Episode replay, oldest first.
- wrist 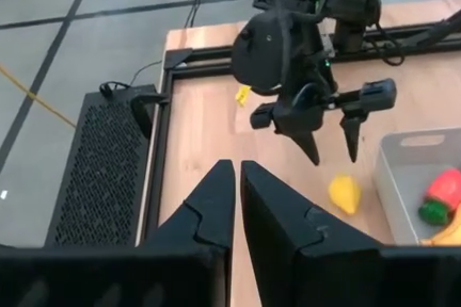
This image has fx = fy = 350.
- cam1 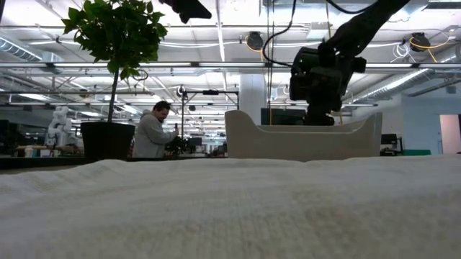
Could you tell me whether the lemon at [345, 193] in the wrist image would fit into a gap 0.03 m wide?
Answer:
No.
